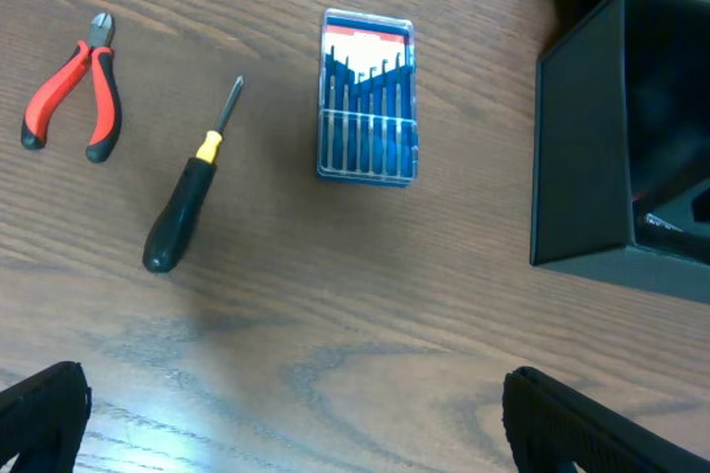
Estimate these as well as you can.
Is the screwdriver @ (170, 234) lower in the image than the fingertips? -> No.
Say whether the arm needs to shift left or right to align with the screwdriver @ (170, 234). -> Left.
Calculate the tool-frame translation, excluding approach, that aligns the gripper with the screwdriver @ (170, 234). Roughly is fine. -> Left by 8 centimeters, then down by 4 centimeters.
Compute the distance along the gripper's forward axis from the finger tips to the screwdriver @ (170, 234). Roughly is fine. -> 16 centimeters.
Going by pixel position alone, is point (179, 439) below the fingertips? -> Yes.
